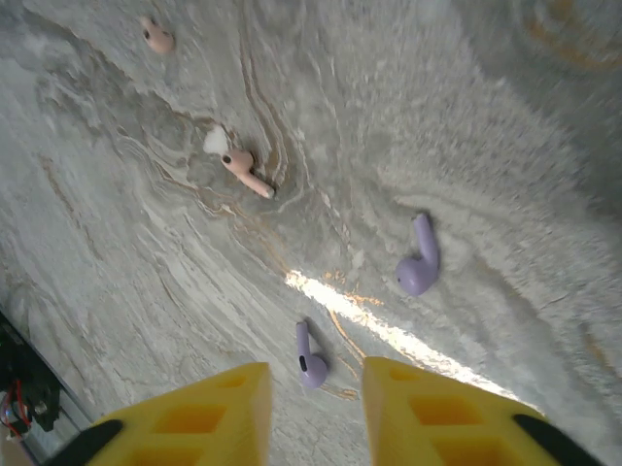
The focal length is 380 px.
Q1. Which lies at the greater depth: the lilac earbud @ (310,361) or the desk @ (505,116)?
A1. the lilac earbud

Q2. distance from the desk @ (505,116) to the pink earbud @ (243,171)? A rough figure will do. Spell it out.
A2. twelve centimetres

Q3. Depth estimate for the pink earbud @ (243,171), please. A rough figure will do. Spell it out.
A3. twenty centimetres

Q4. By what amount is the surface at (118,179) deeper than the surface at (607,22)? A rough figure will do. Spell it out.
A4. sixteen centimetres

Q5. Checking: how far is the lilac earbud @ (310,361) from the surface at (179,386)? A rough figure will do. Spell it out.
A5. fourteen centimetres

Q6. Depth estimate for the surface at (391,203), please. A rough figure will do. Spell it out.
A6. sixteen centimetres

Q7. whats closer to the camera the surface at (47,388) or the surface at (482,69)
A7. the surface at (482,69)

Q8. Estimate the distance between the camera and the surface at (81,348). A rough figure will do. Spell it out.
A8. thirty-five centimetres

